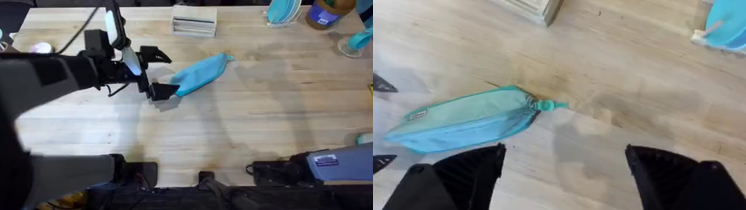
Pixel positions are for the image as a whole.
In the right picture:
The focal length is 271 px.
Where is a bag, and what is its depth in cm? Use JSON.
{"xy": [464, 120], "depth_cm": 39.8}
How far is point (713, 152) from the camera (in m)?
0.468
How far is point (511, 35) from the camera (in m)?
0.472
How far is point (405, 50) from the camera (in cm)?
48.4
